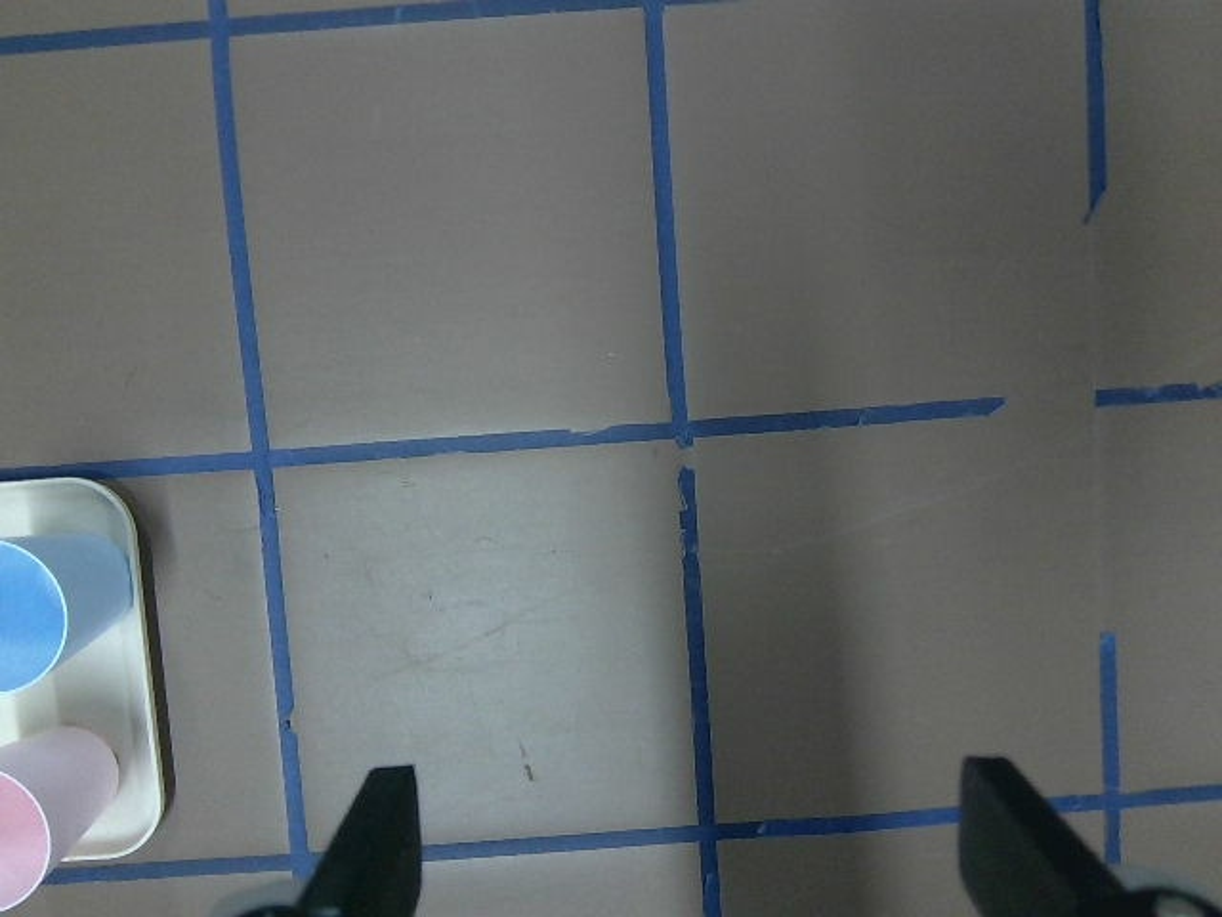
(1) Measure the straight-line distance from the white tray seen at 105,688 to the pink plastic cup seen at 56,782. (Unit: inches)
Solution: 2.5 inches
